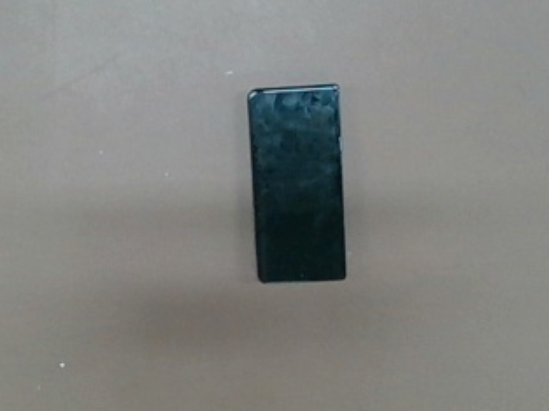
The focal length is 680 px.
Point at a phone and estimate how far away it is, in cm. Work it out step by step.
Position in the image: (293, 122)
Edge pixels: (293, 86), (300, 280)
Apparent size = sqrt((300 - 293)**2 + (280 - 86)**2) = 194 px
Real size ~ 15.6 cm
Distance from the camera = focal length * real size / apparent size = 680 * 15.6 / 194 = 54.7 cm
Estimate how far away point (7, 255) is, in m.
0.558
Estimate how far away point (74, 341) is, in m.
0.568
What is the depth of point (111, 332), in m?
0.567
